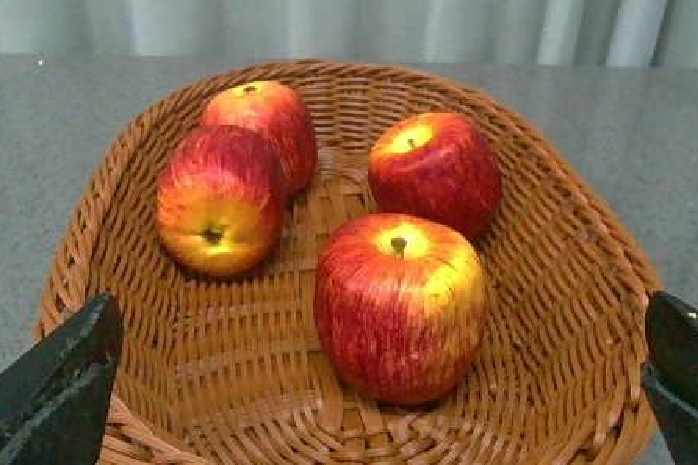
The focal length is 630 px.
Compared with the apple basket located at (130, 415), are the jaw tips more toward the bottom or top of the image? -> The jaw tips are nearer the top of the image than the apple basket located at (130, 415).
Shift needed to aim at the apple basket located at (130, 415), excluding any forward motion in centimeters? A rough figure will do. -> Move 6 centimetres to the left and 8 centimetres down.
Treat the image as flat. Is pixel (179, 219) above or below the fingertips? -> In the image, pixel (179, 219) is above the fingertips.
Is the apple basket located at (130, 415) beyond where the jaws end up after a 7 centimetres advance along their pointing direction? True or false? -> False
